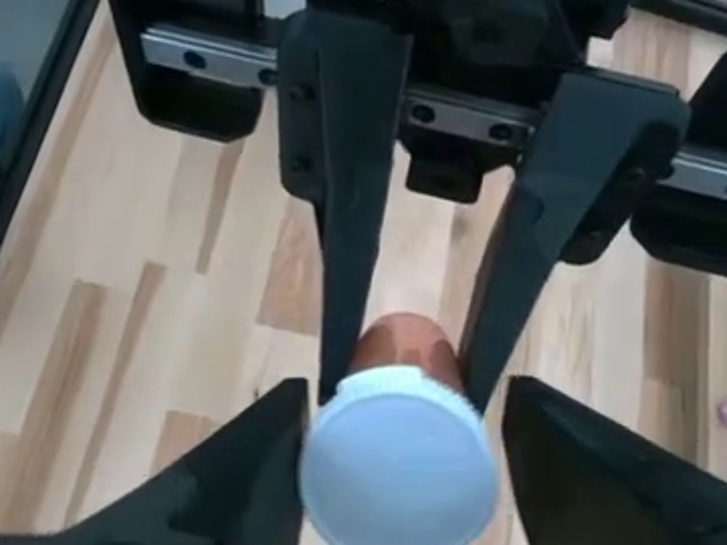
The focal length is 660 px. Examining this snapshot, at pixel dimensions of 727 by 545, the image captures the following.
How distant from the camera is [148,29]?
6.75 inches

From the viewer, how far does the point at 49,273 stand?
45.6 cm

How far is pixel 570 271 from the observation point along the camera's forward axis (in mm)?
548

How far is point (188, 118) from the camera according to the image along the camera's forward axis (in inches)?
7.82

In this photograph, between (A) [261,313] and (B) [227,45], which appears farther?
(A) [261,313]

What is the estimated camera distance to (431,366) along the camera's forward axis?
10.9 centimetres

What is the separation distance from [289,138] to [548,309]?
1.330 ft

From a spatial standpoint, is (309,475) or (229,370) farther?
(229,370)

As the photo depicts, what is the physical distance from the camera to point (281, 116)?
0.536 ft

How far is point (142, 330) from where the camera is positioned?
0.46 meters

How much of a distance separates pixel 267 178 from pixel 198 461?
1.503 ft

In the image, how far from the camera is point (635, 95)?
0.14 meters

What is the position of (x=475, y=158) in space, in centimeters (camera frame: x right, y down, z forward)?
(3.2, -3.3, 19.1)

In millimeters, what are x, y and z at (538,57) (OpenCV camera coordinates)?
(42, -52, 161)

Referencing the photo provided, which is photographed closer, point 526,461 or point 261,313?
point 526,461

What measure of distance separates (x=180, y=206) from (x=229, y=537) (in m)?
0.46

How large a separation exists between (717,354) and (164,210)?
432 mm

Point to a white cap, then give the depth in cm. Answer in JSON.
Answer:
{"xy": [396, 473], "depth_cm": 8.8}
